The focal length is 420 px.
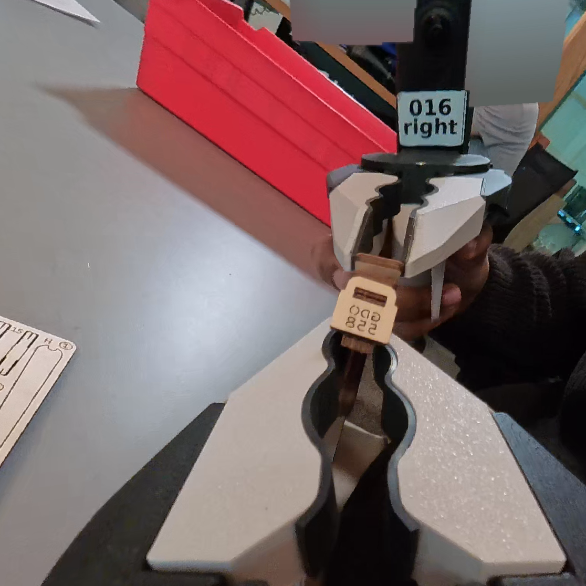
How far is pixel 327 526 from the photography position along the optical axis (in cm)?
6.8

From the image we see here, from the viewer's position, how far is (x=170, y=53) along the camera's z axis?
0.485 m

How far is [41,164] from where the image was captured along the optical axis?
31.5 cm

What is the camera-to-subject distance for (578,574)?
0.162ft

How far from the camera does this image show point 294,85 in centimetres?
45.1

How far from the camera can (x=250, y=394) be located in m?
0.099

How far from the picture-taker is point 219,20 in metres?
0.454

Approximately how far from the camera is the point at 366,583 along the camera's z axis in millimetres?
169

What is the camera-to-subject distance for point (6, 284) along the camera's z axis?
8.69 inches
